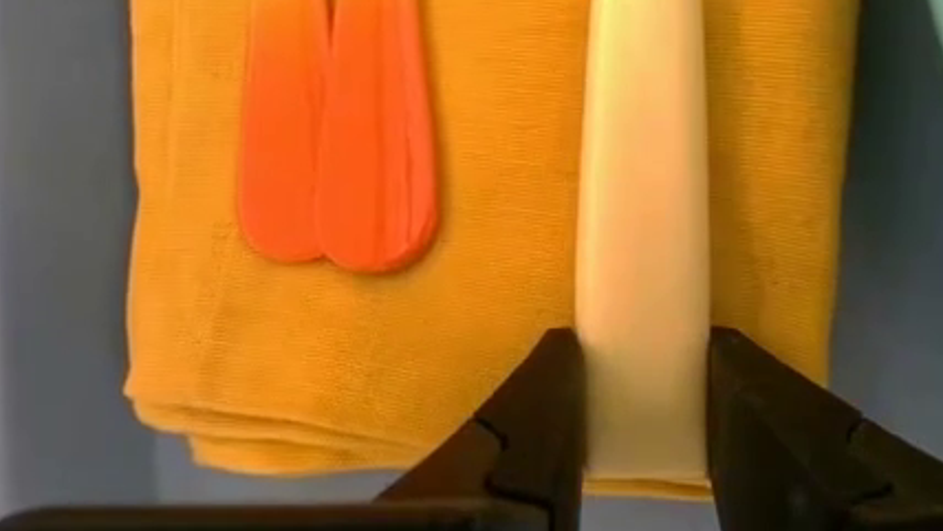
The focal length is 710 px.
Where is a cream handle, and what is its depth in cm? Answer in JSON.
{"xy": [644, 219], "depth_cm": 9.9}
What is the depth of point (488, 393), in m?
0.113
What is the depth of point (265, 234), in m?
0.118
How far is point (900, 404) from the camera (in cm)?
10.8
